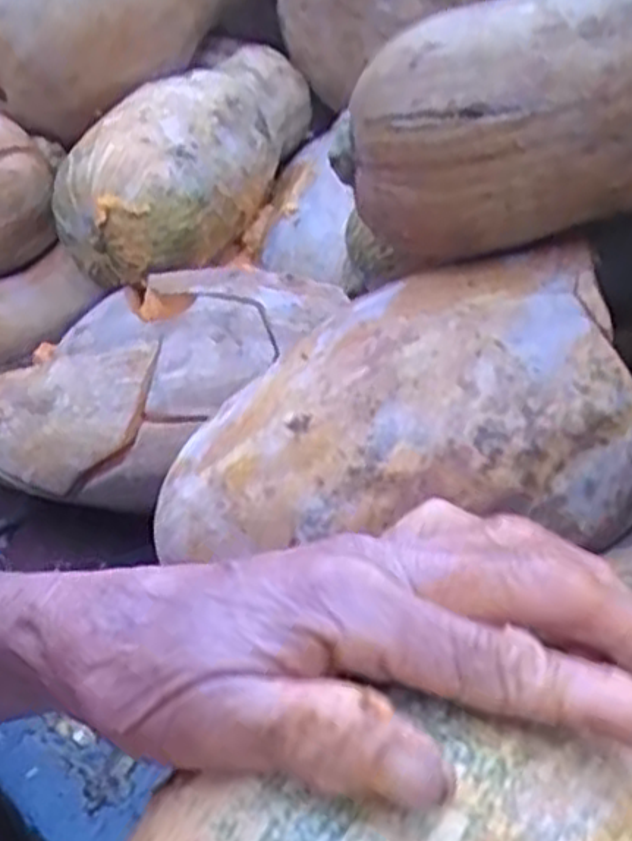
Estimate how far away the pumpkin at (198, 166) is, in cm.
62.7
